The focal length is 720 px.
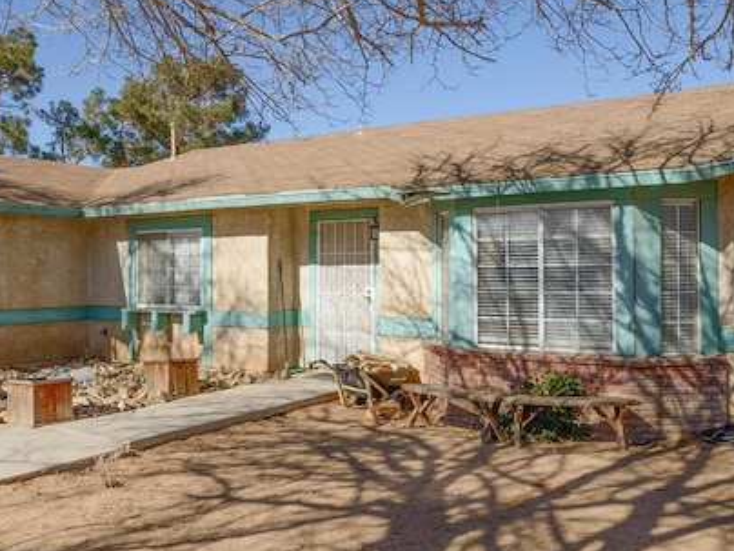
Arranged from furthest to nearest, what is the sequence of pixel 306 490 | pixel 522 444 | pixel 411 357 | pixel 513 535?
pixel 411 357 > pixel 522 444 > pixel 306 490 > pixel 513 535

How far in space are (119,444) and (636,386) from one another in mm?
5893

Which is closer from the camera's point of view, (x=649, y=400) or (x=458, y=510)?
(x=458, y=510)

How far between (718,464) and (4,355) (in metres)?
11.5

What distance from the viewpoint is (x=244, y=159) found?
1516 centimetres

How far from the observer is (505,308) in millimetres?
9338

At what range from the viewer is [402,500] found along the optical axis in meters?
6.24

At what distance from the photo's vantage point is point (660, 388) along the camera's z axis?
858 centimetres

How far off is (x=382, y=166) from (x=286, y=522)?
23.9 ft

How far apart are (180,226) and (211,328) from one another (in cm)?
204

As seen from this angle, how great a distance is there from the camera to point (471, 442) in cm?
840

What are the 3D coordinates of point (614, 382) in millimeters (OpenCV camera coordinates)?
(2906, 1258, 8612)

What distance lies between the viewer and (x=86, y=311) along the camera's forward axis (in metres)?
14.6

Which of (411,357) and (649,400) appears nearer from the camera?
(649,400)

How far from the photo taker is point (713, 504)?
614 cm

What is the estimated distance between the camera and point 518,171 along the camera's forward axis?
30.7ft

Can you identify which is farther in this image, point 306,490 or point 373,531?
point 306,490

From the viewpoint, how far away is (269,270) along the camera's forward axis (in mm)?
12292

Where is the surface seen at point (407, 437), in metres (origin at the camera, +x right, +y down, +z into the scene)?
(0.48, 1.92, 8.61)

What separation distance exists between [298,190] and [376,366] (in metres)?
3.13

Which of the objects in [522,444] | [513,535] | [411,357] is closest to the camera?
[513,535]

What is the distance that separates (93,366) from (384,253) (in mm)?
6029

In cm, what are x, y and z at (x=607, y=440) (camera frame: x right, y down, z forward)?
(280, 193, 854)
